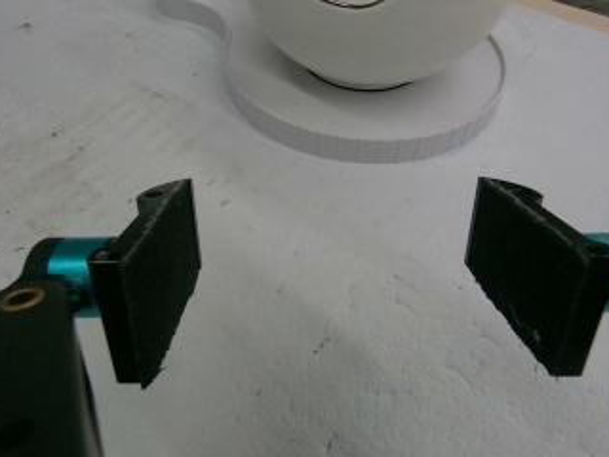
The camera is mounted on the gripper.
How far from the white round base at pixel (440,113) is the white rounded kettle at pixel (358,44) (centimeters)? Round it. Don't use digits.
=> six centimetres
